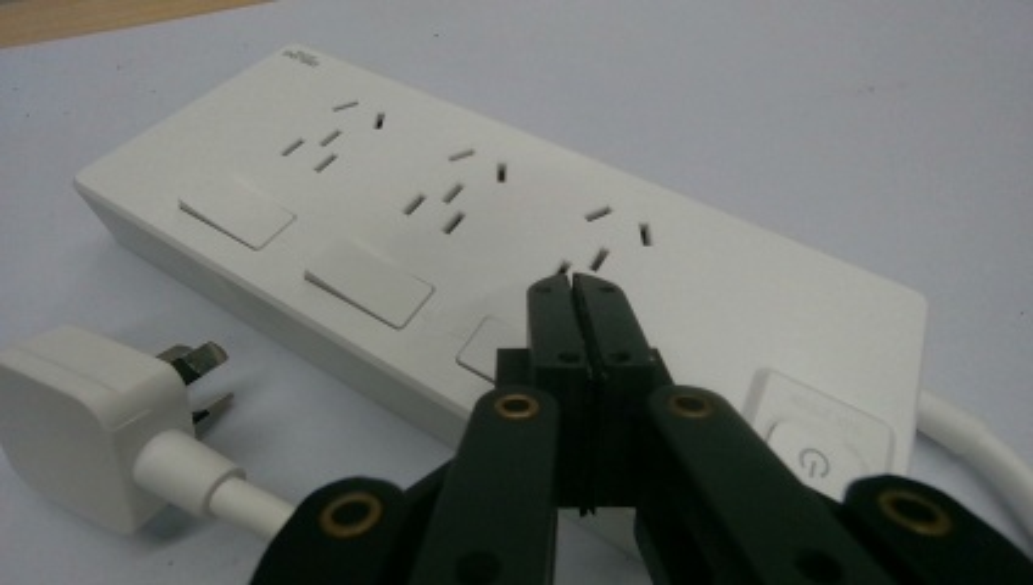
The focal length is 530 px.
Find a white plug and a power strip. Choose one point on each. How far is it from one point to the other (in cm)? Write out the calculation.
White plug: at (101, 447), depth ~ 9.5 cm
Power strip: at (364, 213), depth ~ 14.0 cm
Difference in the image plane ~ 6.0 cm
Depth difference = 14.0 - 9.5 = 4.5 cm
Straight-line distance = sqrt(difference in the image plane**2 + depth difference**2) = sqrt(6.0**2 + 4.5**2) = 7.5 cm
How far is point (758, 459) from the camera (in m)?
0.06
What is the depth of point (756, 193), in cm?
18.6
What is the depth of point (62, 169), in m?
0.18
